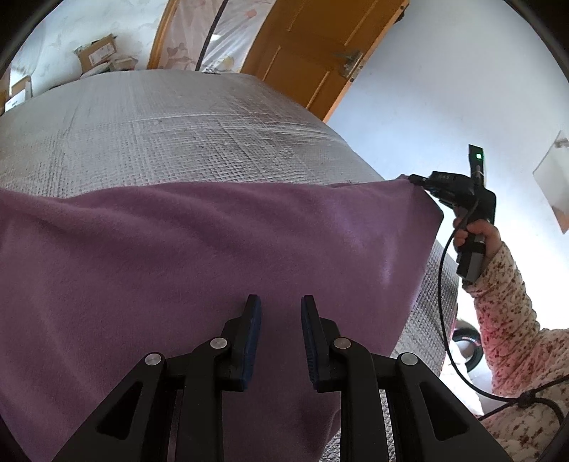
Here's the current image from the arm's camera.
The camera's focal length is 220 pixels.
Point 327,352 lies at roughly 7.3 cm from the camera.
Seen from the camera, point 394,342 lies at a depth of 15.7 cm.
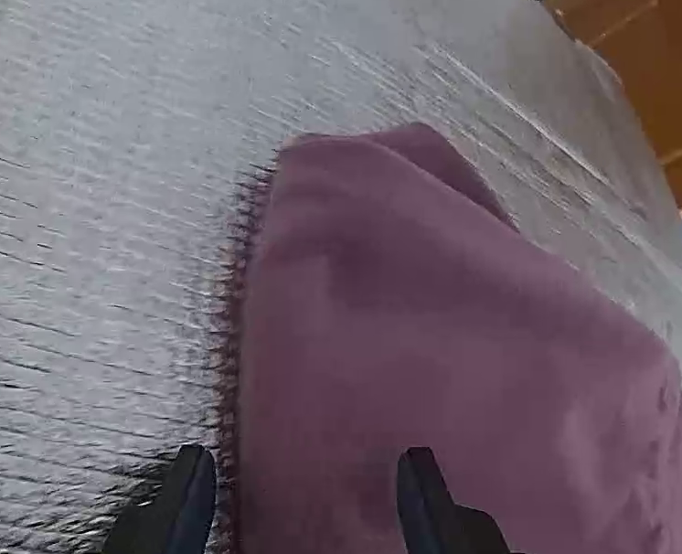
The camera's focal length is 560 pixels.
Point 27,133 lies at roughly 12.5 cm from the camera.
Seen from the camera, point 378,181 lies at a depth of 16.6 cm.
